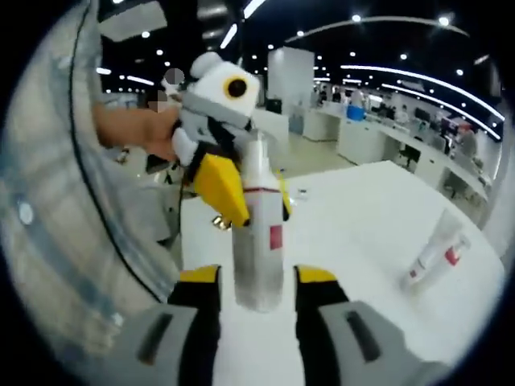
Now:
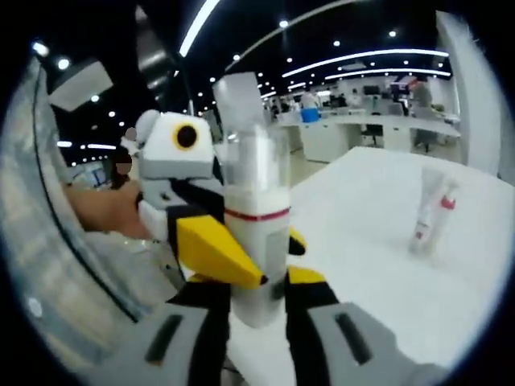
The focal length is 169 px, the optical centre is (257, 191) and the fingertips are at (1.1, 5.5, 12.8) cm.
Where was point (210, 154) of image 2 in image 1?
[250, 110]
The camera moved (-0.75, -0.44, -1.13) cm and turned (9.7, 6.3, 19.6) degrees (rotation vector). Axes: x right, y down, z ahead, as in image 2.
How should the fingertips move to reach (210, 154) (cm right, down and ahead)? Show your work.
Match in image 1: (250, 110)
Lens distortion: too large to triangulate
Depth by eye ~ 15.4 cm
Right of the camera ~ -4.5 cm
Down from the camera ~ -3.5 cm
Offset = (right, down, depth) - fingertips = (-4.5, -3.5, 15.4) - (1.1, 5.5, 12.8) = (-5.6, -9.0, 2.6) cm
Would the fingertips close on that exact spot? no
